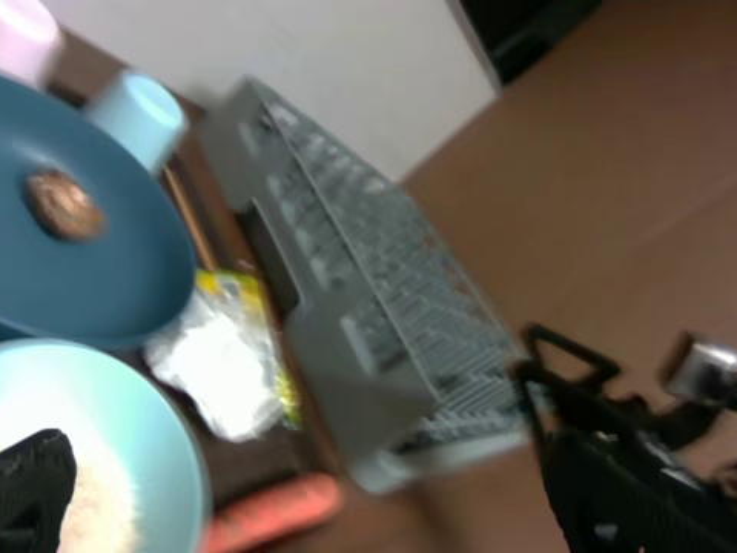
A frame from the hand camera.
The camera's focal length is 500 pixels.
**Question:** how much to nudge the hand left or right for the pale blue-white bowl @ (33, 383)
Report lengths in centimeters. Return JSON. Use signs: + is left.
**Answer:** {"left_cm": 12.0}

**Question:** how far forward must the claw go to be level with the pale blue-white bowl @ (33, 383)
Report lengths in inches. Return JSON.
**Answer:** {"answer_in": 4.0}

